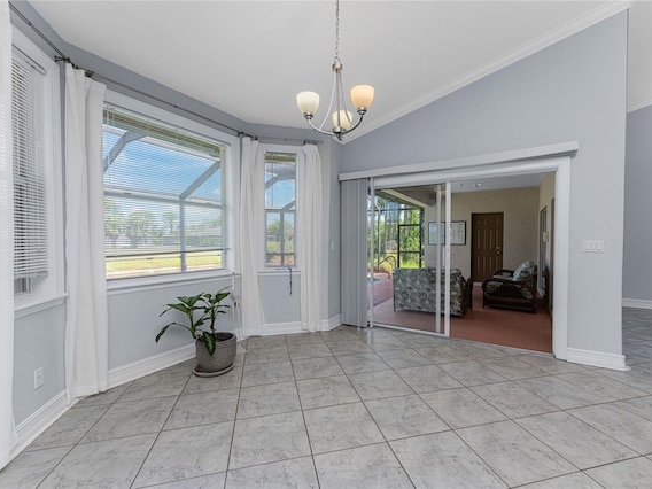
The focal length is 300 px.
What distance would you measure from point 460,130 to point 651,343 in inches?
136

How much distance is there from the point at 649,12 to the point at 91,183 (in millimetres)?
5901

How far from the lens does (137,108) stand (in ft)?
9.34

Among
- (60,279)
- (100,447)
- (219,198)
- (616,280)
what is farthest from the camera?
(219,198)

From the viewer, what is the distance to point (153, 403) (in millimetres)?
2383

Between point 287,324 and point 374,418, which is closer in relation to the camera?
point 374,418

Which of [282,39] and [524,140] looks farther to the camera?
[524,140]

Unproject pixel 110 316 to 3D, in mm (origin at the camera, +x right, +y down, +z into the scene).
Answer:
(-1863, 625, 2662)

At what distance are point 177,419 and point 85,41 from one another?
9.71ft

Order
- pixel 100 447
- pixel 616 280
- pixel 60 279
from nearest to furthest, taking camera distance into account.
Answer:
1. pixel 100 447
2. pixel 60 279
3. pixel 616 280

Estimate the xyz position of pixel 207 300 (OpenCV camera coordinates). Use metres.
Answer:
(-1.25, 0.59, 3.20)

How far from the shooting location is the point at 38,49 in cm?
211

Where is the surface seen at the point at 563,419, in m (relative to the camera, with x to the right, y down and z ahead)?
(1.67, 1.23, 2.02)

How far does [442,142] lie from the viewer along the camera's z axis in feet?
12.2

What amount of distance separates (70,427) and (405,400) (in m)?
2.39

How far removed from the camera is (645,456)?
1651 mm

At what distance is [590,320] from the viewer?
9.52 feet

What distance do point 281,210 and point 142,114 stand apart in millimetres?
1828

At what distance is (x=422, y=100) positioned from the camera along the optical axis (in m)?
3.83

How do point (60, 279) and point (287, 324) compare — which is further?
point (287, 324)

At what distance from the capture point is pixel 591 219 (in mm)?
2881

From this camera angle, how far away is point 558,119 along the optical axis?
3.03 metres

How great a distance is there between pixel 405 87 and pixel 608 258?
2.83m
